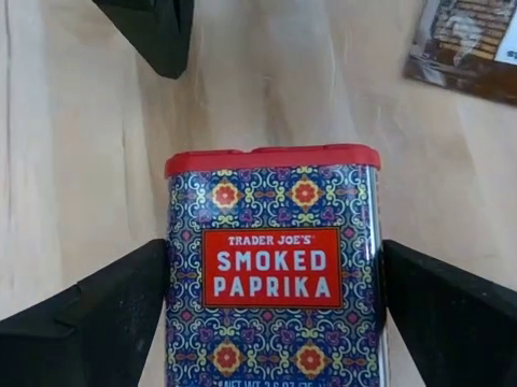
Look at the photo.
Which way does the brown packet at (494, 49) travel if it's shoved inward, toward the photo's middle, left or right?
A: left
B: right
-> A
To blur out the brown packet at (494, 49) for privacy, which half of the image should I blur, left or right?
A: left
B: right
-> B
